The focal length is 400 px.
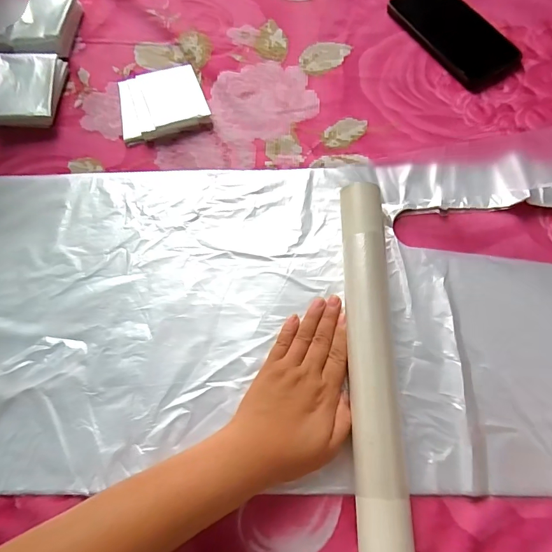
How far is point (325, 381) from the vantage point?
0.320 metres

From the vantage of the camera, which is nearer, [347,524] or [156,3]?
[347,524]

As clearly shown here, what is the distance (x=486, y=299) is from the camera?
14.03 inches

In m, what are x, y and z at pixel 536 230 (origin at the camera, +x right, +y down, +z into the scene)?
(0.255, -0.045, 0.380)

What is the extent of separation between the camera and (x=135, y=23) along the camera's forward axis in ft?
1.643

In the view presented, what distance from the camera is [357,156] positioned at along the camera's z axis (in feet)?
1.380

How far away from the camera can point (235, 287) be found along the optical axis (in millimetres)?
377

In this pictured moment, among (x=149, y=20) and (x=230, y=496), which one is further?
(x=149, y=20)

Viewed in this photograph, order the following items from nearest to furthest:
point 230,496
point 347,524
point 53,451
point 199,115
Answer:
point 230,496, point 347,524, point 53,451, point 199,115

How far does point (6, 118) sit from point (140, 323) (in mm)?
285

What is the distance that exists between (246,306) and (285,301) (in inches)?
1.47

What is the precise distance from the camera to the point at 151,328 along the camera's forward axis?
1.212ft

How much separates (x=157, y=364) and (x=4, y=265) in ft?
0.601

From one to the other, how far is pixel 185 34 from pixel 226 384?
423 millimetres

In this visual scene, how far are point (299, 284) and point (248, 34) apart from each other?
0.330 m

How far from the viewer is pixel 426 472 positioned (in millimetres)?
308

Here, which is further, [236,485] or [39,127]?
[39,127]

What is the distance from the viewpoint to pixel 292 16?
0.499 metres

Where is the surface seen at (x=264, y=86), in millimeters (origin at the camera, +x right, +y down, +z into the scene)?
(-13, -219, 462)

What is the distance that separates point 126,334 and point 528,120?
18.39 inches

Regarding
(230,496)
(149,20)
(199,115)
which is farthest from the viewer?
(149,20)

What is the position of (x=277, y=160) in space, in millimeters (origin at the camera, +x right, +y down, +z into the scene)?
(2, -124, 428)

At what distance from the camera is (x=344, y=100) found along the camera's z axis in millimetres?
448
